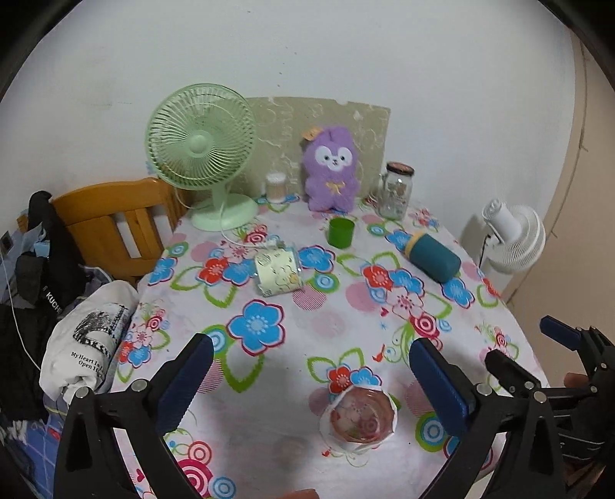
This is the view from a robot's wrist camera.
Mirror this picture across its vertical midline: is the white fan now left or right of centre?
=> left
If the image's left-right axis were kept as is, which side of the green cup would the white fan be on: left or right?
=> right
